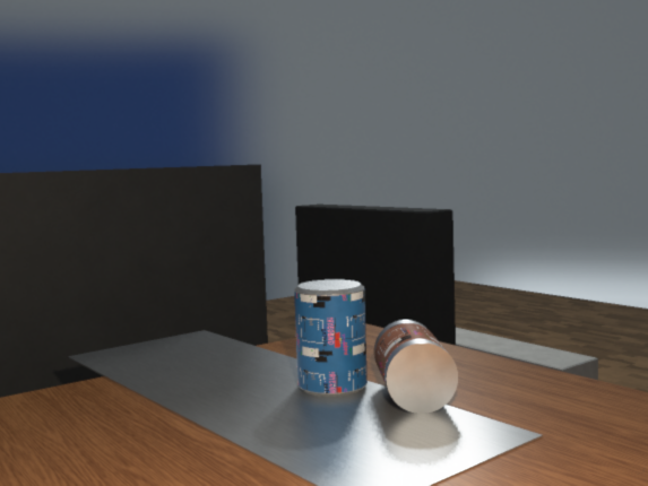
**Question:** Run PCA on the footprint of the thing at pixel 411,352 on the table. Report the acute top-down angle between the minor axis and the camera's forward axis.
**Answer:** 87°

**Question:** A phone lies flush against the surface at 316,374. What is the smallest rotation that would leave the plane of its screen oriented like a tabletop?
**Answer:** 90°

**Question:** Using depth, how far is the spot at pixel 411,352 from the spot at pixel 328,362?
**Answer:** 97 millimetres

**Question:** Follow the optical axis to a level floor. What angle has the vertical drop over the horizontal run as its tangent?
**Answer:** 6°

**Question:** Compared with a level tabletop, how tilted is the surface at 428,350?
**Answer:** 89°

